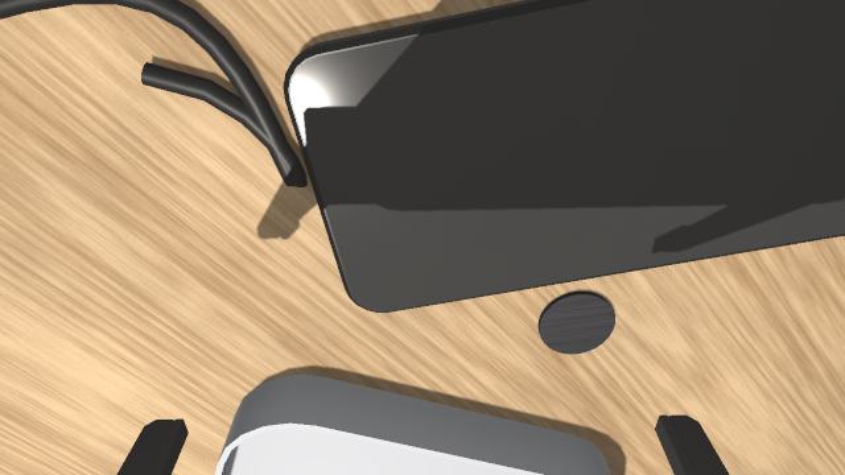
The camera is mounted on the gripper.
Align with the phone at (571, 141): left or right?

Right!

Are my fingertips within 7 inches of point (131, 407)? (Y/N)

Y

Along the approach axis only, how far from the fingertips to the phone at (571, 141) (inches)?

Close to 2.1 inches.

Of point (44, 151) and the coin at (576, 322), which do my fingertips lie closer to?

Should be the coin at (576, 322).

if the hand moves 3.5 inches straight ahead, does it still fall short of point (277, 342)
(Y/N)

N

